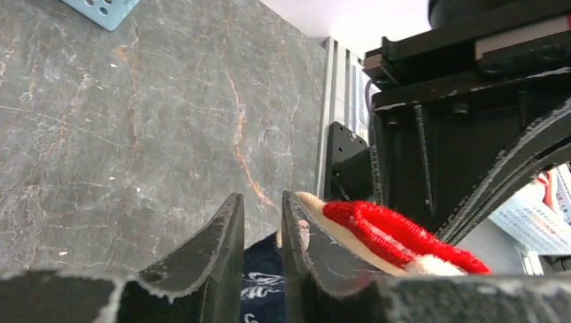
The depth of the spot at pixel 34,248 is 10.3 inches.
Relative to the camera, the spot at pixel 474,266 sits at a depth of 5.3 inches.
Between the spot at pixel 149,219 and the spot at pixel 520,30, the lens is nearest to the spot at pixel 520,30.
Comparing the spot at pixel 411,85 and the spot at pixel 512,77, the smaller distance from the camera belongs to the spot at pixel 512,77.
